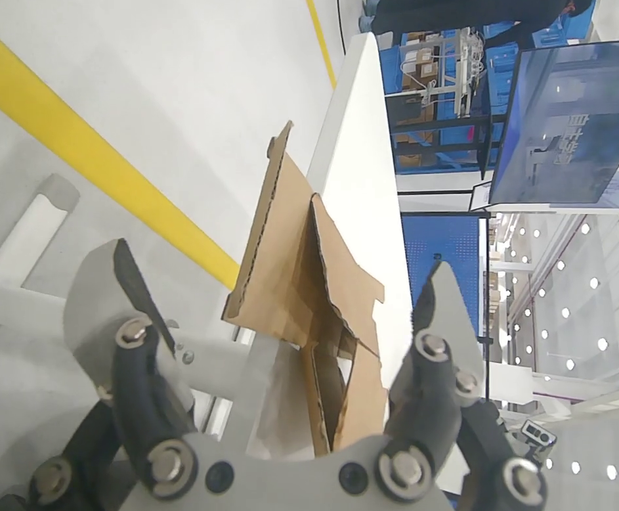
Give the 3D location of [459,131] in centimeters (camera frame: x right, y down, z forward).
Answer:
(127.8, -105.2, 270.9)

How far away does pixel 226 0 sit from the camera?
3.238ft

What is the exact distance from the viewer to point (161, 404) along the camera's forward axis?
2.79 inches

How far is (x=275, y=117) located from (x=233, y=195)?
1.518ft

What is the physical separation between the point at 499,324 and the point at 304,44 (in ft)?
21.745

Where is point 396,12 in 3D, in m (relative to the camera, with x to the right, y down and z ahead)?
(0.654, -1.811, 2.308)

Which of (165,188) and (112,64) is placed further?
(165,188)

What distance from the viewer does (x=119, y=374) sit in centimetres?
7.1

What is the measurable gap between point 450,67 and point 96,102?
9.954ft

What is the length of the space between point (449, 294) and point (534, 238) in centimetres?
709.5

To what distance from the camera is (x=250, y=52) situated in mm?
1130

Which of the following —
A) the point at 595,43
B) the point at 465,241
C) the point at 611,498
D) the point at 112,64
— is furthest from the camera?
the point at 611,498

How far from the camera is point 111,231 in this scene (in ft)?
2.164

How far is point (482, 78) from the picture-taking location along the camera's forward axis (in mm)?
2874

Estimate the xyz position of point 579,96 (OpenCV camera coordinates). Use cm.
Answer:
(161.0, -94.8, 185.1)

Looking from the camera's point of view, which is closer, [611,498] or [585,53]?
[585,53]

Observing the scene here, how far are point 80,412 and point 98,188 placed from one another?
46.6 cm

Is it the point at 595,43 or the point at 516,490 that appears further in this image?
the point at 595,43

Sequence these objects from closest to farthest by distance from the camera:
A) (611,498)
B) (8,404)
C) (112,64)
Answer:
(8,404) < (112,64) < (611,498)

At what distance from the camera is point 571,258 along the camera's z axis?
5.846 meters

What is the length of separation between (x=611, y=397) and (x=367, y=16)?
6031 millimetres

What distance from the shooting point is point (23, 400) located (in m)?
0.502

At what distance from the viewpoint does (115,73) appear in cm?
65.1
